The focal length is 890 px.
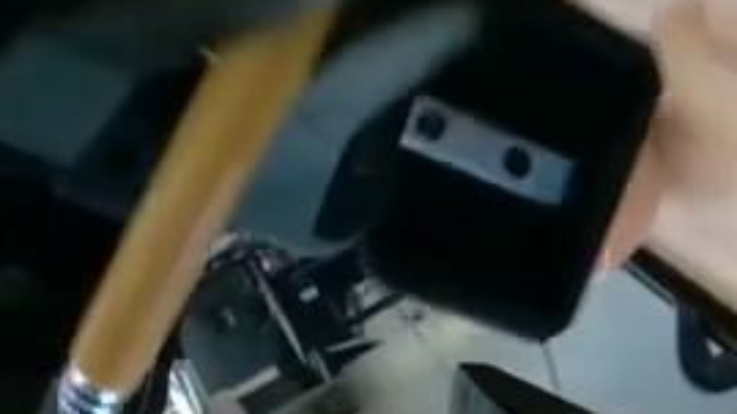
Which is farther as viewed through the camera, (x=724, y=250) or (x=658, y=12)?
(x=724, y=250)

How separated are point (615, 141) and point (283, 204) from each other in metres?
0.075

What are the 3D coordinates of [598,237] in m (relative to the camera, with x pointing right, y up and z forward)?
(0.043, -0.006, 0.185)

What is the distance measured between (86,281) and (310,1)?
9.3cm

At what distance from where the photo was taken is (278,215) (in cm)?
14.3

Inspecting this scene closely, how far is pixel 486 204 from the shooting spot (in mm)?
184

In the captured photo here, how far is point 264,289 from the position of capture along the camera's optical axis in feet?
16.377

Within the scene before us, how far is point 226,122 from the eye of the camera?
0.344 ft

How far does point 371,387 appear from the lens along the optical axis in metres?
4.972

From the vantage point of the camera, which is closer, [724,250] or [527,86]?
[527,86]

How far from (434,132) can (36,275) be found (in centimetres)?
8.0

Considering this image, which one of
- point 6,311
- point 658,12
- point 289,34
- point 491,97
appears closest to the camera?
point 289,34

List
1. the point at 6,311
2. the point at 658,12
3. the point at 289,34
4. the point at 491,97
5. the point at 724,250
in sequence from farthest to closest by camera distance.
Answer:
the point at 724,250 > the point at 658,12 > the point at 491,97 > the point at 6,311 > the point at 289,34

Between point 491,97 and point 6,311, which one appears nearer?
point 6,311

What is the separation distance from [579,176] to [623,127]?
0.041ft

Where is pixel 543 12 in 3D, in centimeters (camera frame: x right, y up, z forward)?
(3.2, 3.7, 18.1)

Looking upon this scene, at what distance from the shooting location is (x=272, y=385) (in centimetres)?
492.4

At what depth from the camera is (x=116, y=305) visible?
109mm

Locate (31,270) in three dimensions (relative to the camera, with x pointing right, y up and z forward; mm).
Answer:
(-64, -12, 160)

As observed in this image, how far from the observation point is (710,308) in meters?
0.711

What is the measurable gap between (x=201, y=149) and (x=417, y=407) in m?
4.956

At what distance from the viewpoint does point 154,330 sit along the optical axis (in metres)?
0.110
